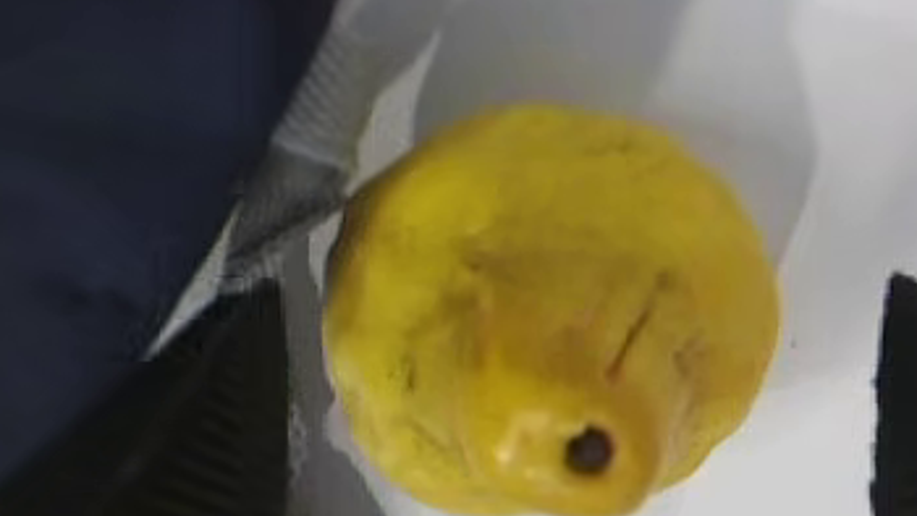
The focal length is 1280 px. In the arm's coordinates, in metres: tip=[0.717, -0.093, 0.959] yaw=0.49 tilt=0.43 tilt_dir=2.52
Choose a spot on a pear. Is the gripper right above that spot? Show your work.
Pear: at (548, 307)
Where the gripper would land: (677, 228)
Gap right in the image ≈ -0.017 m
Gap up in the image ≈ -0.008 m
Image right, in the arm's axes = (cos(yaw), sin(yaw)) = (cos(0.49), sin(0.49)) = (0.882, 0.471)
Image up, in the arm's axes = (-sin(yaw), cos(yaw)) = (-0.471, 0.882)
Move = gap right × image right + gap up × image up = -0.017 × (0.882, 0.471) + (-0.008) × (-0.471, 0.882) = (-0.011, -0.015) m
Target = tip + move = (0.717, -0.093) + (-0.011, -0.015) = (0.706, -0.108) m
Distance to move = √((-0.011)² + (-0.015)²) = 0.019 m
Lined up (within 0.02 m)? 0.019 < 0.02, so yes
